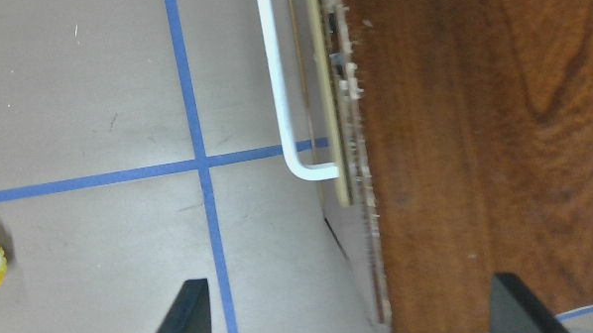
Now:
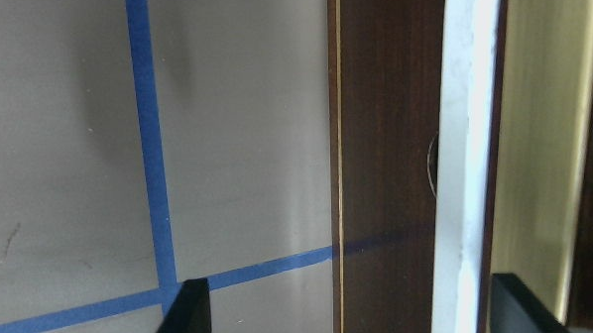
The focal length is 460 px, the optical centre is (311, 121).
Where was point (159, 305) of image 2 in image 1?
[196, 170]
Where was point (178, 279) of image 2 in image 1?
[207, 154]
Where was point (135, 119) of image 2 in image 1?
[173, 53]
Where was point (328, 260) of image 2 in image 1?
[307, 150]
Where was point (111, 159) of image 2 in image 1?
[162, 77]
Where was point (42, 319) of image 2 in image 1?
[131, 172]
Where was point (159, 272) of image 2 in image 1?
[195, 148]
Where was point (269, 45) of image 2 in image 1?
[250, 3]
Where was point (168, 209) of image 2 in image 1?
[197, 108]
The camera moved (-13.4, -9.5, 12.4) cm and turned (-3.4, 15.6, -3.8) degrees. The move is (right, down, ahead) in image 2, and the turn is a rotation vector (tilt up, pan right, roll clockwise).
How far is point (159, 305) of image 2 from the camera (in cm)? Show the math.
In image 1: (196, 170)
Lens distortion: small
With the camera's turn undone = (196, 170) rotated by (3.4, -15.6, 3.8) degrees = (48, 133)
Parallax in y = 133 - 305 = -172 px
Pixels from centre = 133 - 121 = 12 px
Depth = (focal length · move down - pixels from centre · move ahead) / parallax = (460 · (-9.5) - 12 · 12.4) / (-172) = (-4370 - 148.8) / (-172) = -4518.8 / (-172) = 26.3 cm
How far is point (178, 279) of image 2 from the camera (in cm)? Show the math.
In image 1: (207, 154)
Lens distortion: small
With the camera's turn undone = (207, 154) rotated by (3.4, -15.6, 3.8) degrees = (62, 116)
Parallax in y = 116 - 279 = -163 px
Pixels from centre = 116 - 121 = -5 px
Depth = (focal length · move down - pixels from centre · move ahead) / parallax = (460 · (-9.5) - (-5) · 12.4) / (-163) = (-4370 - (-62)) / (-163) = -4308 / (-163) = 26.4 cm
